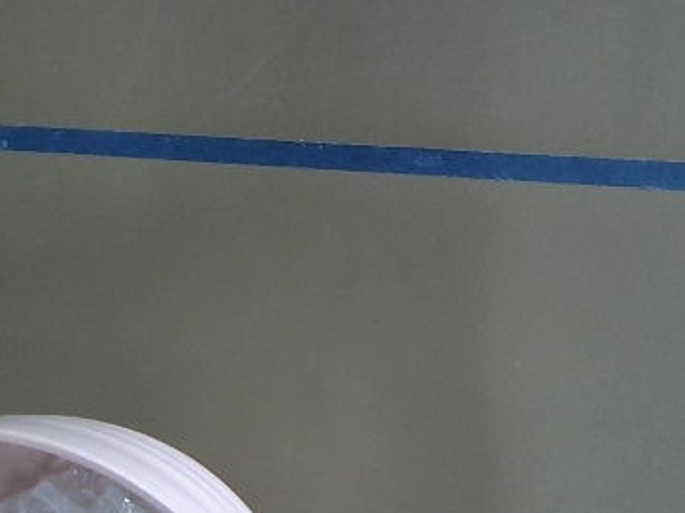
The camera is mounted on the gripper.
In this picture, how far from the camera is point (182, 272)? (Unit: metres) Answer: 0.34
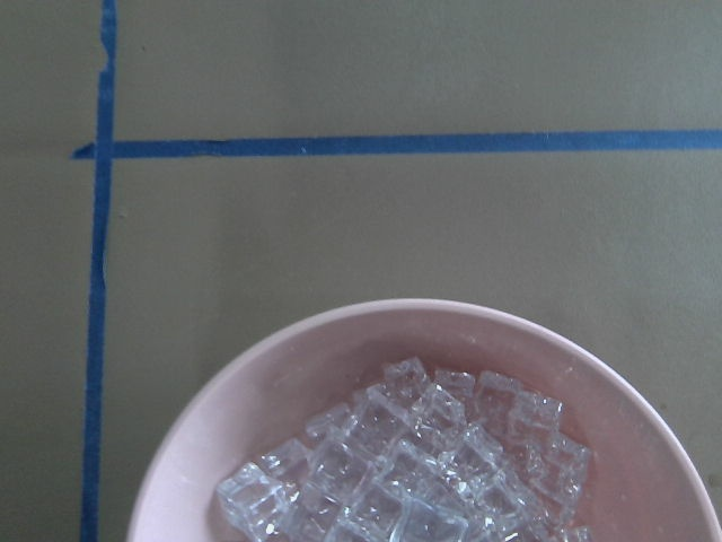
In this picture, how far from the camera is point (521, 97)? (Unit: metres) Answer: 0.27
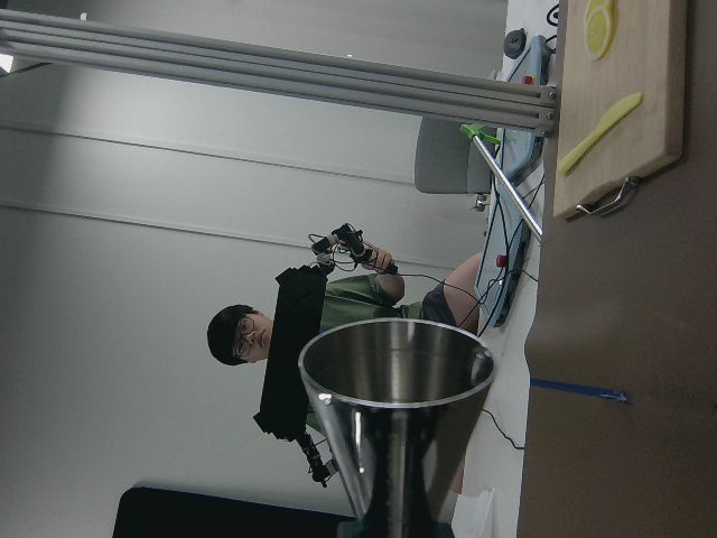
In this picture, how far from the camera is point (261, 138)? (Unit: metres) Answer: 2.74
